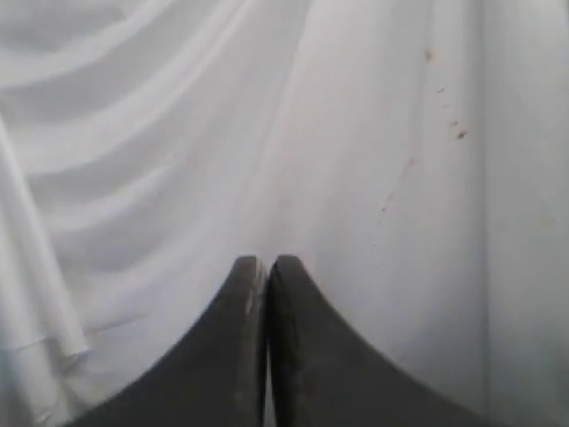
Let me check the distance from point [523, 5] to point [411, 83]. Measure in centimetres.

17.1

Compute the norm of the vector from point [229, 135] to point [122, 210]. Measure in centimetres.

22.2

Camera-to-point [517, 179] range, in centimetres?

78.7

Please tell me the depth of point [324, 116] as seen from the camera. Measure in centimetres.

85.8

